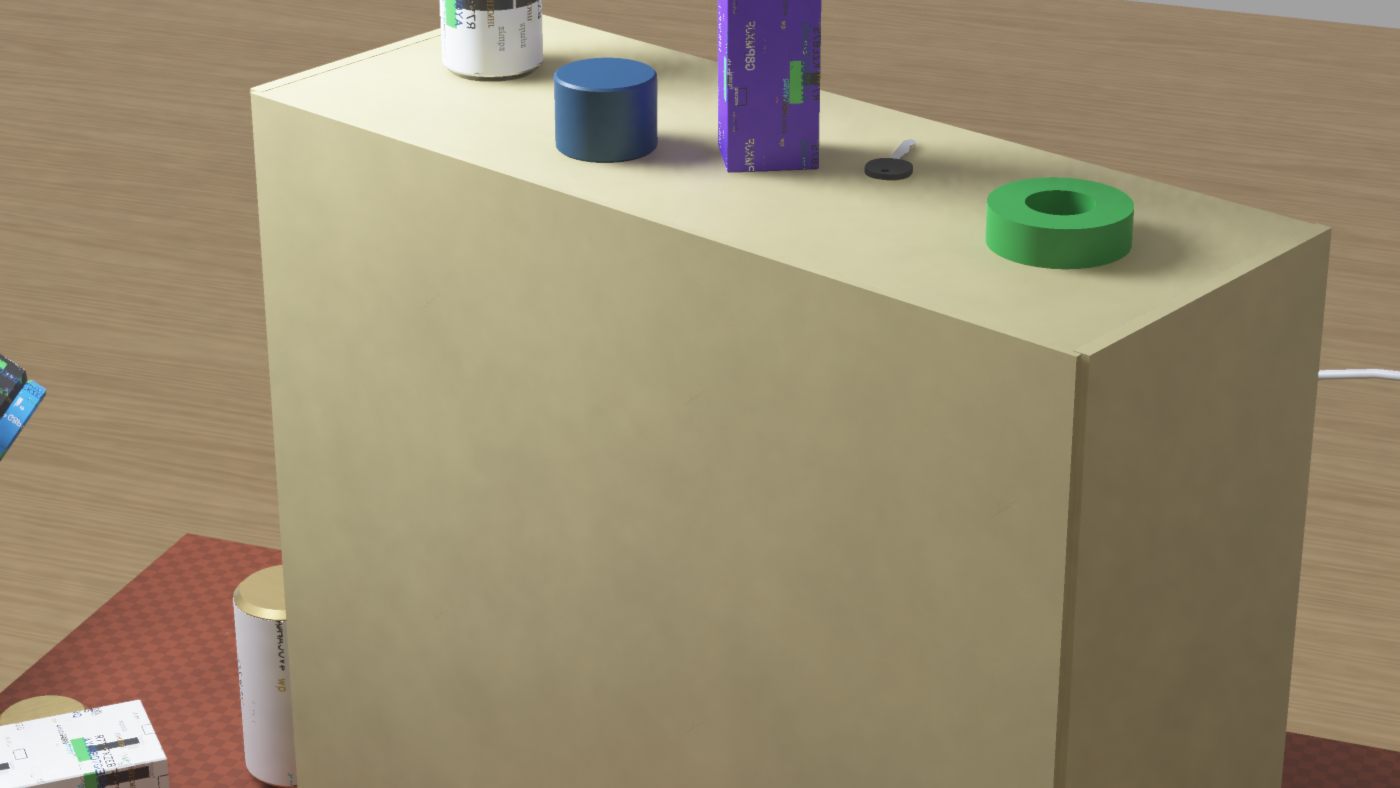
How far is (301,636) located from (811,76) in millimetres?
470

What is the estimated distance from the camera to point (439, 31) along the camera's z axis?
5.383 ft

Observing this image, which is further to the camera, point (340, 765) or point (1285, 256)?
point (340, 765)

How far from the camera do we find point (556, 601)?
1.512m

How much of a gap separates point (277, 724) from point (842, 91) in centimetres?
396.9

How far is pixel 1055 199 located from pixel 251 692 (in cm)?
64.7

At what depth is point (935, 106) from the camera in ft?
18.206

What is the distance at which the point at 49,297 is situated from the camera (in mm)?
4718

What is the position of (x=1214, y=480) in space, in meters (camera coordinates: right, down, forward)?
(0.232, 0.039, 1.349)

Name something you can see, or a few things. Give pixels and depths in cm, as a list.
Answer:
- cylinder [606, 110]: 143.8 cm

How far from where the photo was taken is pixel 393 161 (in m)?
1.489

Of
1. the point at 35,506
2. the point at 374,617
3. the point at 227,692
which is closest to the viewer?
the point at 374,617

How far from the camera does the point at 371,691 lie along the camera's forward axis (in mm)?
1643

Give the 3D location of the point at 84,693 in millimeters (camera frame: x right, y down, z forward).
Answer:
(-390, 190, 1896)

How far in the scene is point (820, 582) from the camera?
4.527 ft

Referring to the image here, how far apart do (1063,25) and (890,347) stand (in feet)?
15.732

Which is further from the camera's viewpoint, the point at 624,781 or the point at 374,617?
the point at 374,617

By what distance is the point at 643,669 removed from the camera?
4.867ft
